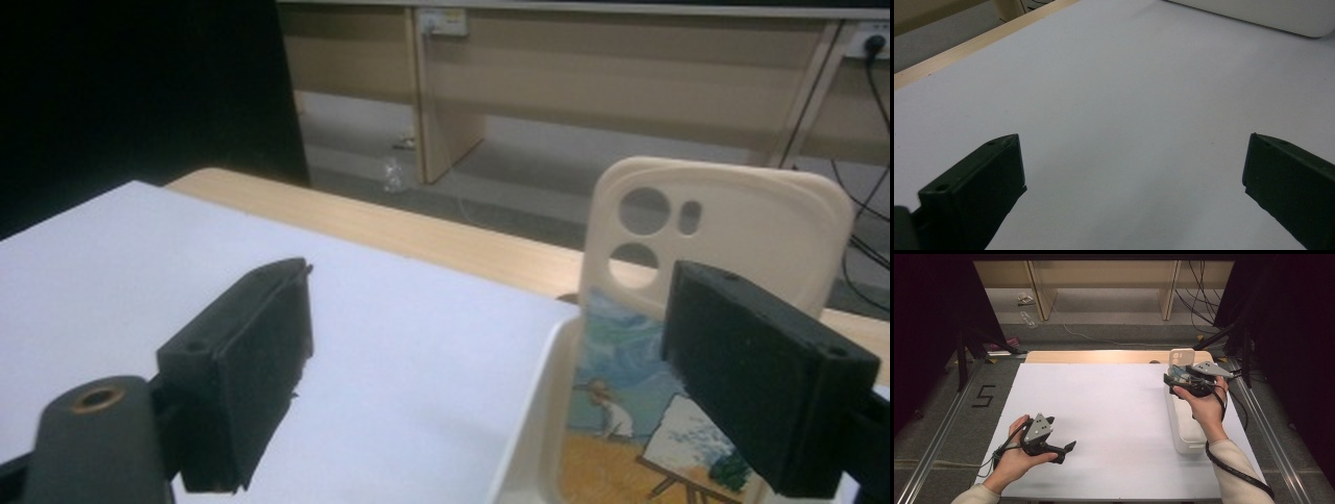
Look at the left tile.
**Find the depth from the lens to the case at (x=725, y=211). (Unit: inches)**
The camera is 6.2 inches from the case at (x=725, y=211).

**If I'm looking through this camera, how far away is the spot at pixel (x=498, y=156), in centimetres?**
Looks like 215.3 centimetres.

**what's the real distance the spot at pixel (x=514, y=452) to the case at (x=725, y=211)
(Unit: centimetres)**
~11.2 centimetres

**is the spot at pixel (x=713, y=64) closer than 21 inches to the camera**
No

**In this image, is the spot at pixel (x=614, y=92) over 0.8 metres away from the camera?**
Yes

